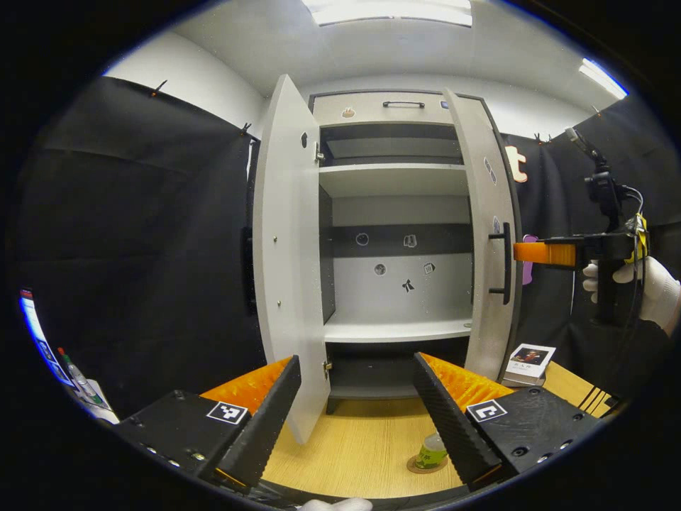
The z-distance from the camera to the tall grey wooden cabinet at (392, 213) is 73.9 cm.
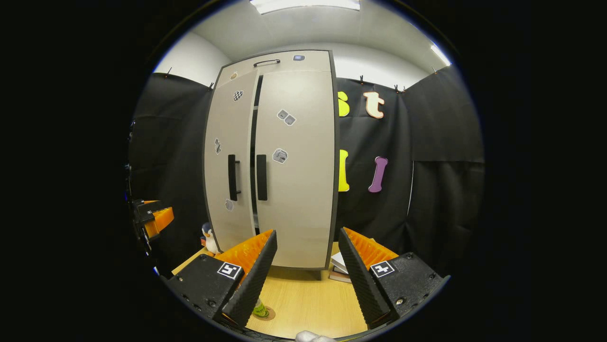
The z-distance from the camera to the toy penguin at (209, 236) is 65.3 cm.
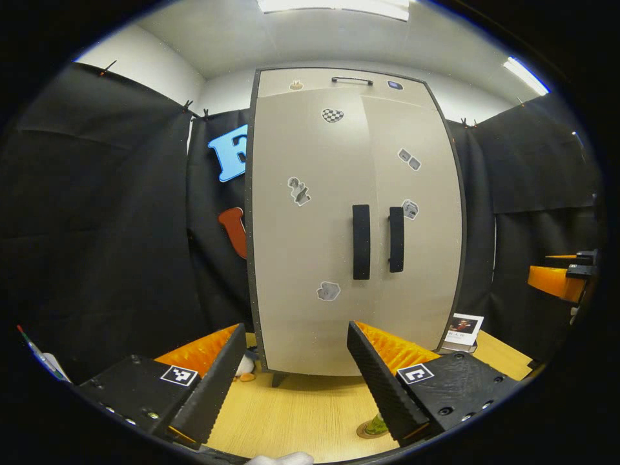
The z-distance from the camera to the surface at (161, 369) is 5.6 cm.
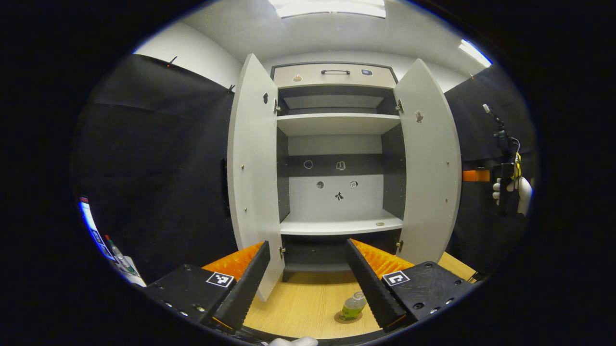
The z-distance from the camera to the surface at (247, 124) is 30.8 cm.
